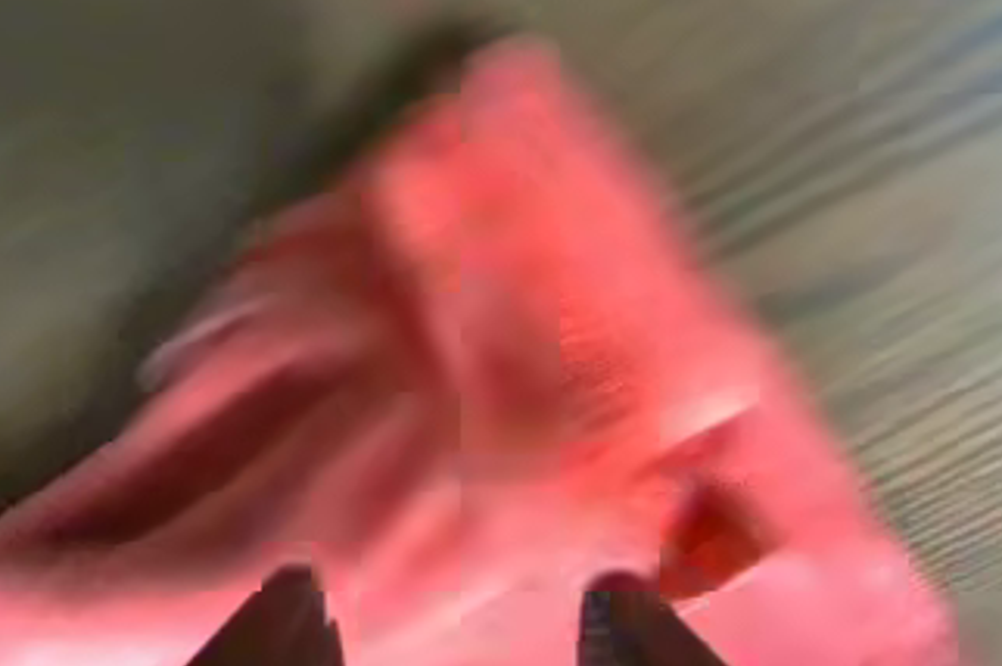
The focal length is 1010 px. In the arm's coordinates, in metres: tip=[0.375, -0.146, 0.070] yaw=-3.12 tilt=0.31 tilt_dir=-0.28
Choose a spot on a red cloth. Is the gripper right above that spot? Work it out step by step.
Red cloth: at (589, 459)
Spot straight below the gripper: (584, 333)
Error right in the picture ≈ 0.002 m
Error up in the picture ≈ -0.021 m
Picture right, in the arm's axes = (cos(yaw), sin(yaw)) = (cos(-3.12), sin(-3.12)) = (-1.000, -0.022)
Picture up, in the arm's axes = (-sin(yaw), cos(yaw)) = (0.022, -1.000)
Move = error right × picture right + error up × picture up = 0.002 × (-1.000, -0.022) + (-0.021) × (0.022, -1.000) = (-0.002, 0.021) m
New position = tip + move = (0.375, -0.146) + (-0.002, 0.021) = (0.373, -0.125) m
Length of the move = √((-0.002)² + 0.021²) = 0.021 m
Lined up (within 0.02 m)? 0.021 ≥ 0.02, so no
